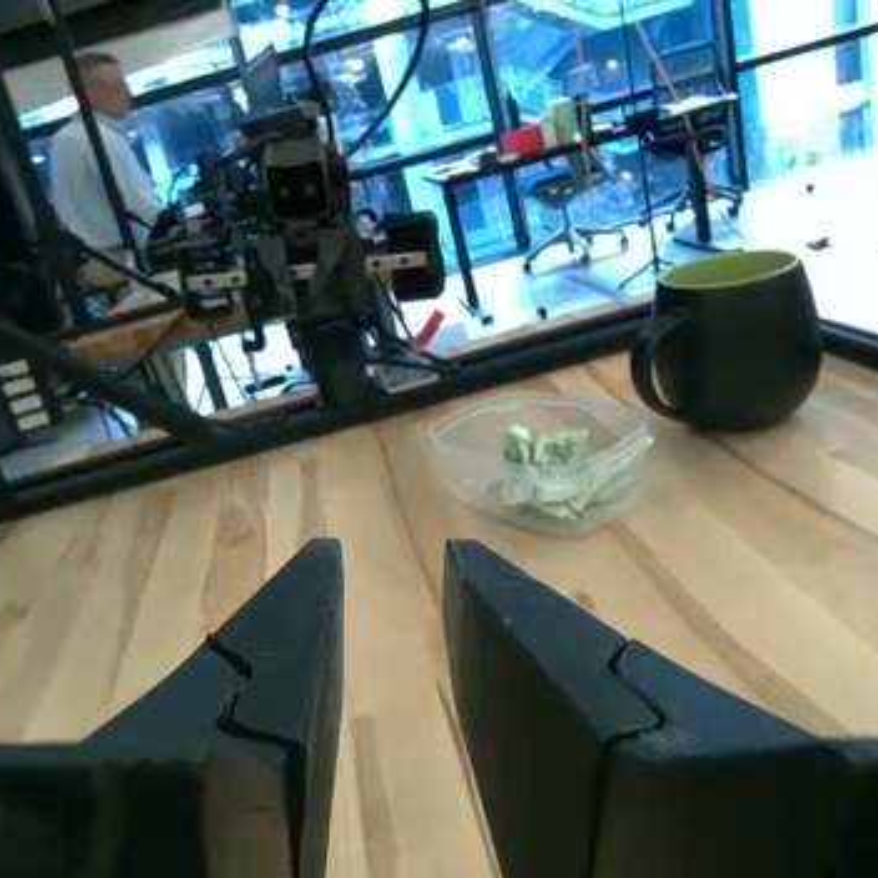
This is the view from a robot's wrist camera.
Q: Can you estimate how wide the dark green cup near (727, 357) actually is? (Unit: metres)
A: 0.113
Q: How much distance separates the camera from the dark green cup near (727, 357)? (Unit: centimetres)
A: 50.6
